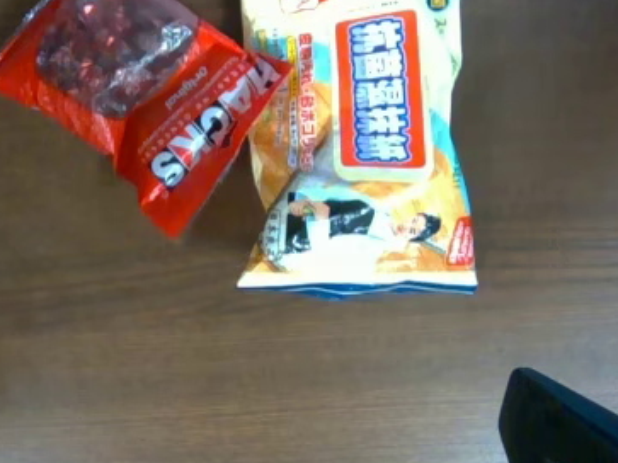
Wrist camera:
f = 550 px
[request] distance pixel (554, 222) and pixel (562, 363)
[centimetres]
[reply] Between pixel (554, 222) and pixel (562, 363), the distance is 8.5cm.
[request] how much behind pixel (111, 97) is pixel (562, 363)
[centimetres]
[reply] The additional distance from the camera to pixel (562, 363), beyond pixel (111, 97), is 6.8cm.
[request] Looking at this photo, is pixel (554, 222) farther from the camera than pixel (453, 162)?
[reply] yes
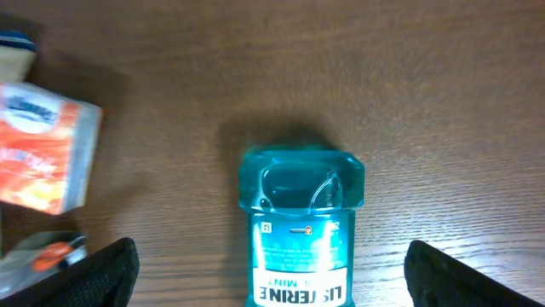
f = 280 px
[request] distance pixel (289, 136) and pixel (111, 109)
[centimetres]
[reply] Between pixel (289, 136) and pixel (111, 109), the distance is 12.8cm.
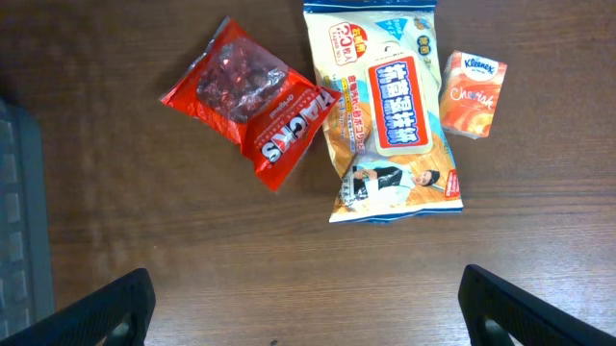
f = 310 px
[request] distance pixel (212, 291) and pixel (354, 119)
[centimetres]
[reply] Between pixel (212, 291) and pixel (354, 119), the distance is 23.6cm.
